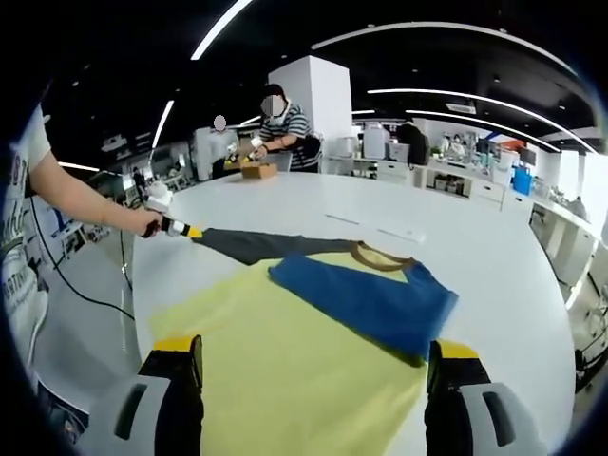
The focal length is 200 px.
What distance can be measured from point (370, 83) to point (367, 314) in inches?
199.49

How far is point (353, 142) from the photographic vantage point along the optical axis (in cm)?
240.8

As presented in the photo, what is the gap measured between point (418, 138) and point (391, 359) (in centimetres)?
231.6

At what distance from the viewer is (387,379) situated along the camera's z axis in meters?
0.174

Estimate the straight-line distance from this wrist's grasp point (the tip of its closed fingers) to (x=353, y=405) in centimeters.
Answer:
11.3

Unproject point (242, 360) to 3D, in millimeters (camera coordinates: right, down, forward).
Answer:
(-85, 140, 207)

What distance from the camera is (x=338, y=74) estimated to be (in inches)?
94.32

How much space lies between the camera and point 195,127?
141.96 inches

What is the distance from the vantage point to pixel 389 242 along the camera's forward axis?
0.434 m

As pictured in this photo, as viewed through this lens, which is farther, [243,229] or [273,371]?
[243,229]

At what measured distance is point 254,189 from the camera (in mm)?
1007

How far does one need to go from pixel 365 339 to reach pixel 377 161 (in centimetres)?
235.7

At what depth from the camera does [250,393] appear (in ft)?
0.552

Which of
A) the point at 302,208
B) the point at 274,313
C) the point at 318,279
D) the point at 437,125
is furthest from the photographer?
the point at 437,125

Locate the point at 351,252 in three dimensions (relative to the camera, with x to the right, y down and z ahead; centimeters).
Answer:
(7.9, 1.3, 40.3)

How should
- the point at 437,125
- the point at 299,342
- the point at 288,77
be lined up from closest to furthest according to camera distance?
1. the point at 299,342
2. the point at 288,77
3. the point at 437,125

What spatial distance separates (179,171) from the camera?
3847mm

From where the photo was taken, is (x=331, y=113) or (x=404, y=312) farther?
(x=331, y=113)

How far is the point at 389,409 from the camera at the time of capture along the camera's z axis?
0.463 feet

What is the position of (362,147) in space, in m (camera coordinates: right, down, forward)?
(0.642, -1.257, 2.302)

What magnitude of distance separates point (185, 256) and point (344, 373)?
45.4 centimetres

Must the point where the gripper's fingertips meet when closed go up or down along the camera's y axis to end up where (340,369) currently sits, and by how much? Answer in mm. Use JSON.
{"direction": "down", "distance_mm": 83}

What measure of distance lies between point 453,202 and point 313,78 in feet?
9.019

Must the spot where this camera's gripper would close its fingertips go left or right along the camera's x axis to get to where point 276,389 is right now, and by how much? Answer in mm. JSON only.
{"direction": "left", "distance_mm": 49}

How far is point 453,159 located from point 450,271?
5.286m

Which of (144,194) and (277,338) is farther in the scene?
(144,194)

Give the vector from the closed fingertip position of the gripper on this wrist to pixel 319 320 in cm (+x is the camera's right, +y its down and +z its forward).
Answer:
(-0.1, 4.7, 13.4)
